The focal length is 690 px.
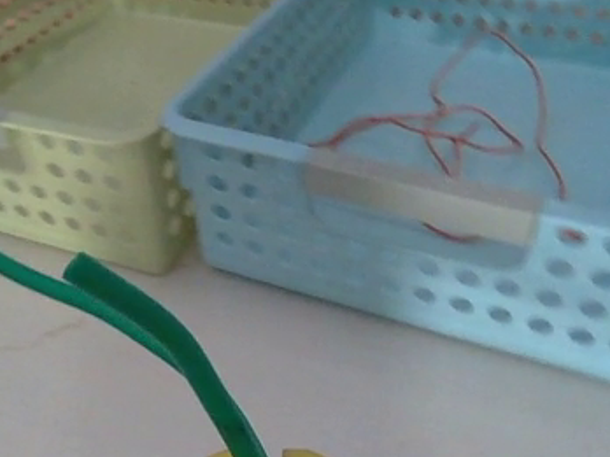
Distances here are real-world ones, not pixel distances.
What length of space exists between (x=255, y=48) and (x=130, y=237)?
0.11 meters

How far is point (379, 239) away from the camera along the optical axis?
0.847 feet

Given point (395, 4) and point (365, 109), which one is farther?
point (395, 4)

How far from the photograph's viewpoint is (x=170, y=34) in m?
0.52

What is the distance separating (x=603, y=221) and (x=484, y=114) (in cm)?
20.7

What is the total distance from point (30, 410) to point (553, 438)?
19.6cm

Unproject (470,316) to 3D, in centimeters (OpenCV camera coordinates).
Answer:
(6.4, 3.4, 26.9)

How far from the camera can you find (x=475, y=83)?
1.461 feet

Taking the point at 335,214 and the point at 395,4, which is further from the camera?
the point at 395,4

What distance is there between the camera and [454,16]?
1.567 feet

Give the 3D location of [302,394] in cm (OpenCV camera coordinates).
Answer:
(-0.1, 6.4, 26.6)

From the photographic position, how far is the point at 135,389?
10.55 inches

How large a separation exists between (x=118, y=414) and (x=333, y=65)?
10.38 inches

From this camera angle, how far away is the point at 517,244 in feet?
0.75

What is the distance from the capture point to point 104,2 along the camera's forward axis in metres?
0.53

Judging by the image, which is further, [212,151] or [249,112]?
[249,112]

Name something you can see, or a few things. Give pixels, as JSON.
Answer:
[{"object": "green cable", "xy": [153, 331]}]

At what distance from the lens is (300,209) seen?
0.864 ft
